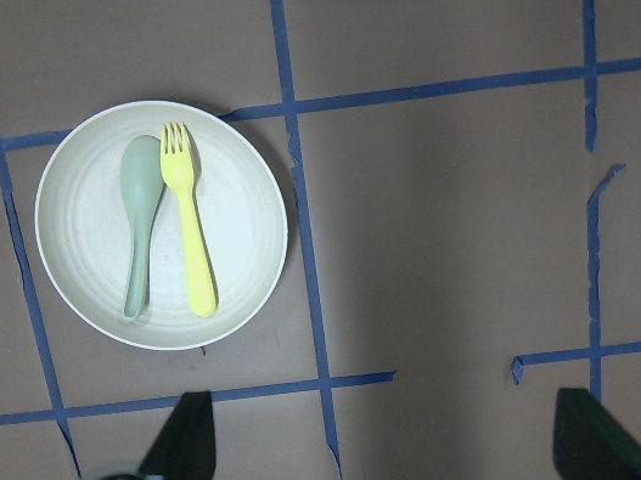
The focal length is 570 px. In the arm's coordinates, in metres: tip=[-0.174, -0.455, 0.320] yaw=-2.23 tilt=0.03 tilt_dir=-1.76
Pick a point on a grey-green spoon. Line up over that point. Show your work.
Grey-green spoon: at (141, 181)
Where the gripper would land: (354, 238)
Error right in the picture ≈ -0.170 m
Error up in the picture ≈ 0.051 m
Picture right, in the arm's axes = (cos(yaw), sin(yaw)) = (cos(-2.23), sin(-2.23)) = (-0.612, -0.790)
Picture up, in the arm's axes = (-sin(yaw), cos(yaw)) = (0.790, -0.612)
Move = error right · picture right + error up · picture up = -0.170 · (-0.612, -0.790) + 0.051 · (0.790, -0.612) = (0.144, 0.103) m
New position = tip + move = (-0.174, -0.455) + (0.144, 0.103) = (-0.030, -0.352) m
Length of the move = √(0.144² + 0.103²) = 0.177 m
Already lined up (within 0.02 m)? 0.177 ≥ 0.02, so no
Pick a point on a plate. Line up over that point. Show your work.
Plate: at (82, 227)
Where the gripper would land: (354, 238)
Error right in the picture ≈ -0.225 m
Error up in the picture ≈ 0.014 m
Picture right, in the arm's axes = (cos(yaw), sin(yaw)) = (cos(-2.23), sin(-2.23)) = (-0.612, -0.790)
Picture up, in the arm's axes = (-sin(yaw), cos(yaw)) = (0.790, -0.612)
Move = error right · picture right + error up · picture up = -0.225 · (-0.612, -0.790) + 0.014 · (0.790, -0.612) = (0.149, 0.169) m
New position = tip + move = (-0.174, -0.455) + (0.149, 0.169) = (-0.025, -0.286) m
Length of the move = √(0.149² + 0.169²) = 0.225 m
Already lined up (within 0.02 m)? 0.225 ≥ 0.02, so no
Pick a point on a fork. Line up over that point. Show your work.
Fork: at (176, 142)
Where the gripper would land: (354, 238)
Error right in the picture ≈ -0.138 m
Error up in the picture ≈ 0.080 m
Picture right, in the arm's axes = (cos(yaw), sin(yaw)) = (cos(-2.23), sin(-2.23)) = (-0.612, -0.790)
Picture up, in the arm's axes = (-sin(yaw), cos(yaw)) = (0.790, -0.612)
Move = error right · picture right + error up · picture up = -0.138 · (-0.612, -0.790) + 0.080 · (0.790, -0.612) = (0.148, 0.060) m
New position = tip + move = (-0.174, -0.455) + (0.148, 0.060) = (-0.026, -0.395) m
Length of the move = √(0.148² + 0.060²) = 0.160 m
Already lined up (within 0.02 m)? 0.160 ≥ 0.02, so no
